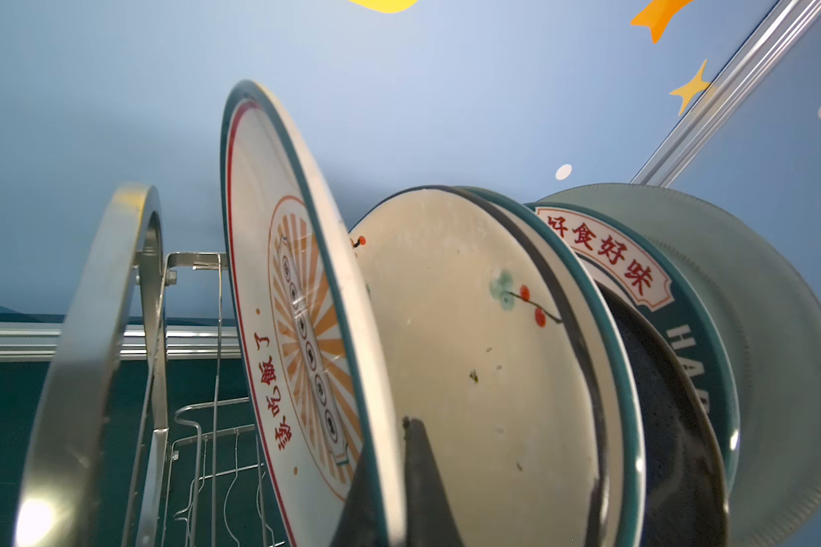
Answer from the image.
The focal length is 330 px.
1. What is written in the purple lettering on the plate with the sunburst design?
The lettering on that plate is red rather than purple, and it consists of Chinese characters.
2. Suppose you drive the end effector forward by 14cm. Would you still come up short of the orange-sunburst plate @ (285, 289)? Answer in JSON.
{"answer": false}
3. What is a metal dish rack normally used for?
Holding and drying dishes
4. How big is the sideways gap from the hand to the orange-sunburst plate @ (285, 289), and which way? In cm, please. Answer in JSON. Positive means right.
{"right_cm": -4.8}
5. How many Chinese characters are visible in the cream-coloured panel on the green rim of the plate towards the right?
There are four Chinese characters visible in that panel.
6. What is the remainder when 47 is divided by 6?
Five
